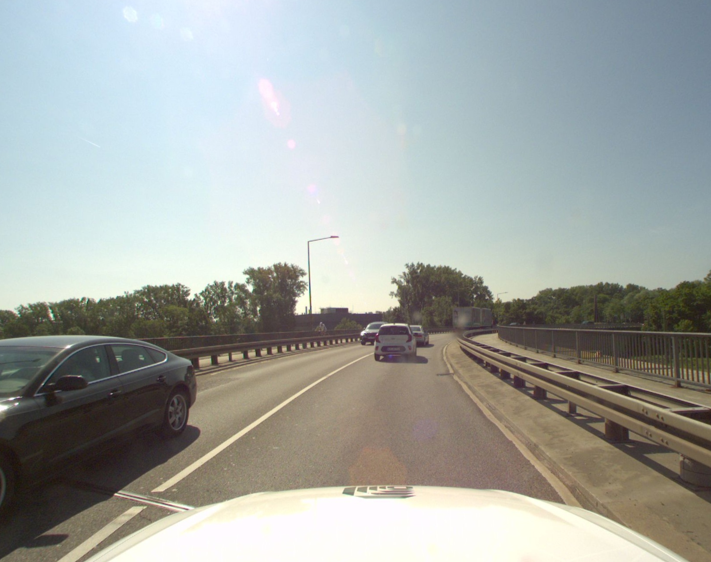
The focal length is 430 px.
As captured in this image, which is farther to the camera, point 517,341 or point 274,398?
point 517,341

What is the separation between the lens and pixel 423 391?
896 cm

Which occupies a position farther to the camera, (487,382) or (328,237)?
(328,237)

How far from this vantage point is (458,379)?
1053 cm

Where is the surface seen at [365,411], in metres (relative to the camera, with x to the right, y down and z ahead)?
(0.17, 2.11, 6.92)

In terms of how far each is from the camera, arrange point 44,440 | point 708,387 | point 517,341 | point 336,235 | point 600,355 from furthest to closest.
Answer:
point 336,235
point 517,341
point 600,355
point 708,387
point 44,440

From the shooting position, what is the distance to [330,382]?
10.2 m

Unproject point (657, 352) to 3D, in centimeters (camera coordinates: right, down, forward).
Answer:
(607, 140, 832)

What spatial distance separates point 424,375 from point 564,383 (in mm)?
6231

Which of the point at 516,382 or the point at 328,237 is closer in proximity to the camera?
the point at 516,382

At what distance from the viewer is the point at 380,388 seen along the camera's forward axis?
9243mm

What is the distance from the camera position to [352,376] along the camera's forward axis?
38.0ft

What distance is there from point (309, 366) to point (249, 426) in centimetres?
859

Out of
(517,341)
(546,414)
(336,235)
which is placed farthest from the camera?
(336,235)

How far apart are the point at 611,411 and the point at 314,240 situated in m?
33.1

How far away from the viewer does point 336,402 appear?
7.79 meters

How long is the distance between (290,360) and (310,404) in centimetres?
944

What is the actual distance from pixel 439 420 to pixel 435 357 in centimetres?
1189

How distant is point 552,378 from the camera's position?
5.87 meters

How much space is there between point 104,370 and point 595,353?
1120 cm

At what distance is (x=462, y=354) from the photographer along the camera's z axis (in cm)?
1761

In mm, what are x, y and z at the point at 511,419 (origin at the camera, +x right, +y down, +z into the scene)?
(2228, 1927, 5878)

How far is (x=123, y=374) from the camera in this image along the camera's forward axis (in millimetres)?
4708
